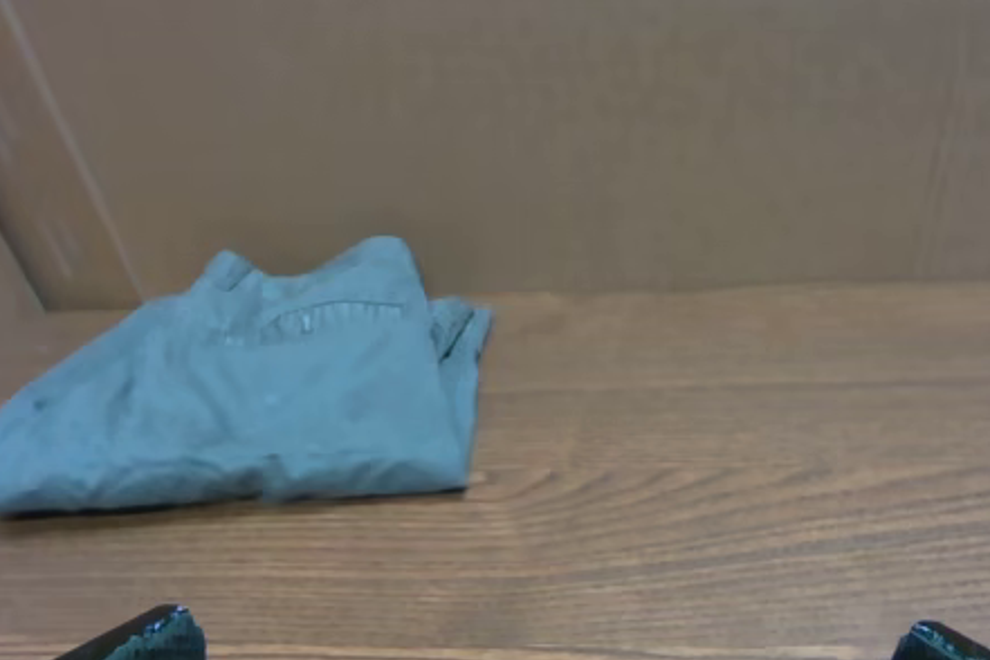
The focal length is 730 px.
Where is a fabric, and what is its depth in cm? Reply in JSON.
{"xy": [277, 387], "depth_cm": 43.9}
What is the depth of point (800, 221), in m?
0.563
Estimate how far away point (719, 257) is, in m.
0.584
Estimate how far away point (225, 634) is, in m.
0.319
